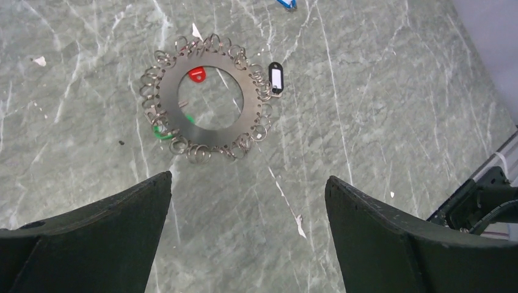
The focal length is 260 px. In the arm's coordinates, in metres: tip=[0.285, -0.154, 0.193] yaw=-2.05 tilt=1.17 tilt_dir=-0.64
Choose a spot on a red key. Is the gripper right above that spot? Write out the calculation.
Red key: at (196, 73)
Spot straight below the gripper: (197, 197)
Offset right in the picture ~ -0.013 m
Offset up in the picture ~ 0.157 m
Picture right, in the arm's axes = (cos(yaw), sin(yaw)) = (cos(-2.05), sin(-2.05)) = (-0.461, -0.887)
Picture up, in the arm's axes = (-sin(yaw), cos(yaw)) = (0.887, -0.461)
Move = offset right * picture right + offset up * picture up = -0.013 * (-0.461, -0.887) + 0.157 * (0.887, -0.461) = (0.145, -0.061) m
Target = tip + move = (0.285, -0.154) + (0.145, -0.061) = (0.430, -0.215) m
Length of the move = sqrt(0.145**2 + (-0.061)**2) = 0.157 m
Lined up (within 0.02 m)? 0.157 >= 0.02, so no
